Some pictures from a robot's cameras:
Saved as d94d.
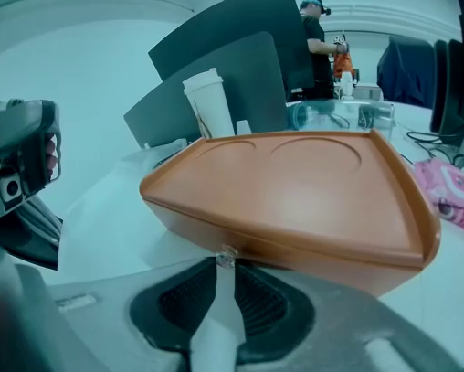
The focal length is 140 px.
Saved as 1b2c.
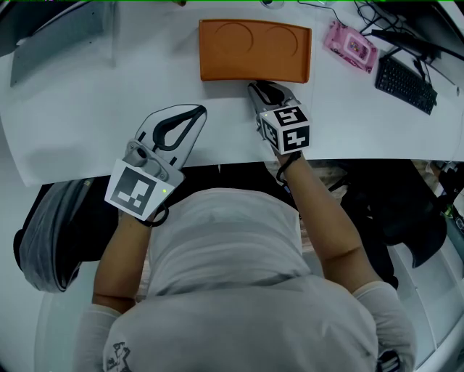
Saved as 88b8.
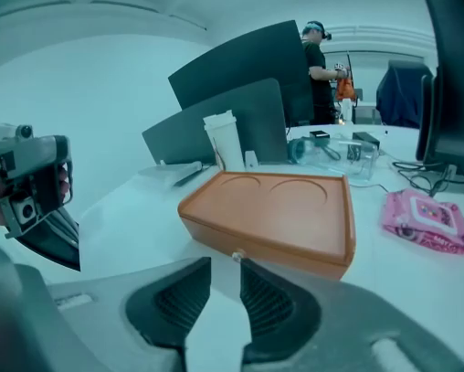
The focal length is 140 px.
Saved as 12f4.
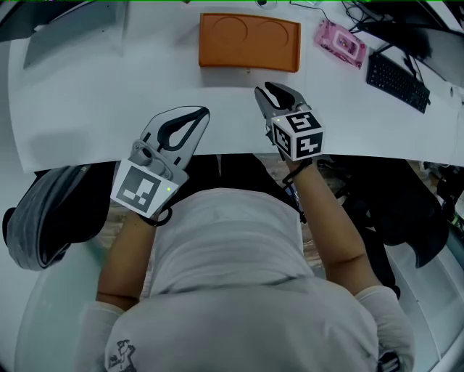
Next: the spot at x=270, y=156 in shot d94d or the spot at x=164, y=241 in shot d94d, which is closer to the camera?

spot at x=270, y=156 in shot d94d

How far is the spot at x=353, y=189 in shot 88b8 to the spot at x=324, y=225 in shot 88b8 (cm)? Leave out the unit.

21.3

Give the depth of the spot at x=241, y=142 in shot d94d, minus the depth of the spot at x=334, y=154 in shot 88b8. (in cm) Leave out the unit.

-13.8

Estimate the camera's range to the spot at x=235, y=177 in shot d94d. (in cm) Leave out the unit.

12.5

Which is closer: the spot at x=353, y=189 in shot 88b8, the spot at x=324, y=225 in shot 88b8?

spot at x=324, y=225 in shot 88b8

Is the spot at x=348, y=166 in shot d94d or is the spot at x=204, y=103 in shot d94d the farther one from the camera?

spot at x=204, y=103 in shot d94d

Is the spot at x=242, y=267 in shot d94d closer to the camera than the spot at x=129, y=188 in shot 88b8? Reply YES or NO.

YES.

